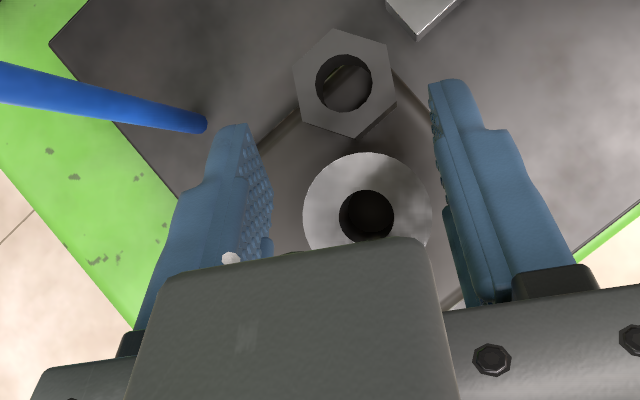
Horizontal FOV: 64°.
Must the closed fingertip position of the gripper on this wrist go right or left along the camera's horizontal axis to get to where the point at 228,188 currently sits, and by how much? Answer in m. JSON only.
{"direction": "left", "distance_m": 0.030}

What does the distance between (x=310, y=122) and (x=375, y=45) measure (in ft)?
0.122

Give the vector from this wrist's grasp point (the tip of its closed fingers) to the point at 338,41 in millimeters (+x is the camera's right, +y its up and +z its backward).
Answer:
(-1, 42, -37)

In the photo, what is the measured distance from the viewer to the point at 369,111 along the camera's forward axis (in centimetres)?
19.4

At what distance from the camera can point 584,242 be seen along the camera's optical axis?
271 millimetres

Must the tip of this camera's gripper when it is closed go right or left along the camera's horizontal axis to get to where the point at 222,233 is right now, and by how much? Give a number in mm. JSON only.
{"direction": "left", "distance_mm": 29}

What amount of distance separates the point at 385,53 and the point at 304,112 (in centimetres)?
3.7

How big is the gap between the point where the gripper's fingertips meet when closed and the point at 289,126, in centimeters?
6.7

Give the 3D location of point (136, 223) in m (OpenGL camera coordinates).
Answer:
(-0.121, -0.015, -0.339)

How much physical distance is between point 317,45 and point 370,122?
0.035 meters

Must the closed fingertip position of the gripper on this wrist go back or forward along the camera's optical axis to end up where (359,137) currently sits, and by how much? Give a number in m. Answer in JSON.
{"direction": "forward", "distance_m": 0.049}

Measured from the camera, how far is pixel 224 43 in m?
0.292

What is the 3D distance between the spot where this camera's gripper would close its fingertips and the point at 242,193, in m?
0.043

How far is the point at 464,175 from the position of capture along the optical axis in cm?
11.0

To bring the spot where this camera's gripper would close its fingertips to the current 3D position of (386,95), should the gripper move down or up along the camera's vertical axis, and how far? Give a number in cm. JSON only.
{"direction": "up", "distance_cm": 2.1}

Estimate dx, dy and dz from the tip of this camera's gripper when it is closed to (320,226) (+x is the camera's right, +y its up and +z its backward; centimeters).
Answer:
(-0.7, -2.7, -2.7)

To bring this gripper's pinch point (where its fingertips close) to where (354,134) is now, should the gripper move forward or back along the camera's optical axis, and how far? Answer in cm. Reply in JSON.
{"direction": "forward", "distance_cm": 3.8}

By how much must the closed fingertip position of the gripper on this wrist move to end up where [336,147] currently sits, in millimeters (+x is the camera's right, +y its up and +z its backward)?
(-1, 4, -59)

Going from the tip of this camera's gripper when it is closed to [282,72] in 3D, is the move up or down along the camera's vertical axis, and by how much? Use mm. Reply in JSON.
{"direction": "up", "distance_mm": 54}

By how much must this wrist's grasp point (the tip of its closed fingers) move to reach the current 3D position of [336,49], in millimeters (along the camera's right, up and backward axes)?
(-1, 39, -37)
